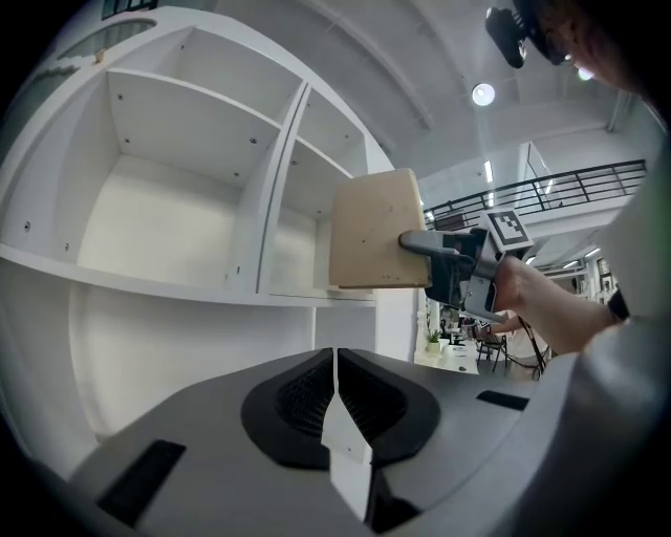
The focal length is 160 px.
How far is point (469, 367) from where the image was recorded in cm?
85.2

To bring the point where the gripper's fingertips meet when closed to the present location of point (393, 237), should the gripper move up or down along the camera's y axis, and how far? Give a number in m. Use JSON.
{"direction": "up", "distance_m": 0.104}

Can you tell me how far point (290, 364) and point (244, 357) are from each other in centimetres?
43.1

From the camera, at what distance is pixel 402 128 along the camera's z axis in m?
2.854

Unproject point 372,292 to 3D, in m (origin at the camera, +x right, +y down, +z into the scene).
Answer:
(0.091, 0.056, 0.384)

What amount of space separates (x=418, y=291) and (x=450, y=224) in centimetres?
353.1

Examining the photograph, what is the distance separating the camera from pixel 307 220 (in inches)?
22.38

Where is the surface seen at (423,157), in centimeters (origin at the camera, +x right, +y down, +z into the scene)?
(237.6, -305.2, 347.5)

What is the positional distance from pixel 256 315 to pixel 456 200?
4.987 m

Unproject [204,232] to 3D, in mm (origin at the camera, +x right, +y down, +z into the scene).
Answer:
(-334, -95, 331)

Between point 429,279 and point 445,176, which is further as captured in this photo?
point 445,176

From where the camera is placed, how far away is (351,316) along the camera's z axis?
435mm

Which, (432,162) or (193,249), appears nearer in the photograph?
(193,249)

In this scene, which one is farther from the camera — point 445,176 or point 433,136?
point 445,176

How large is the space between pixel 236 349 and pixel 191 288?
0.331 m

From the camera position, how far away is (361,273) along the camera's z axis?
25.0cm

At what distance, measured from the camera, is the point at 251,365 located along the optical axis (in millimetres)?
388

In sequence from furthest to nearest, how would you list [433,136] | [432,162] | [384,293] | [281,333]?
[432,162], [433,136], [384,293], [281,333]

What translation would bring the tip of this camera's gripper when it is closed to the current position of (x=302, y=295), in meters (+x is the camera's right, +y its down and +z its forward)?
(-0.060, -0.013, 0.129)

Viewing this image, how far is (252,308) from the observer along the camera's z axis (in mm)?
419

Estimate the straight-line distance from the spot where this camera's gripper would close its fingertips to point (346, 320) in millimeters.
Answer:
351

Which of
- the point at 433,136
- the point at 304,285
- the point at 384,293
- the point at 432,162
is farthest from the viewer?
the point at 432,162

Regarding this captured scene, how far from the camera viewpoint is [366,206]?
270 mm

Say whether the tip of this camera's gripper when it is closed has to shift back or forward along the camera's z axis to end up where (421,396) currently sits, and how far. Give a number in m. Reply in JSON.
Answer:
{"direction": "back", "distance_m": 0.066}

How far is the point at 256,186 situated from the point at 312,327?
1.560 ft

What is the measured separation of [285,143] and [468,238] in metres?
0.346

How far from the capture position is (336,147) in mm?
560
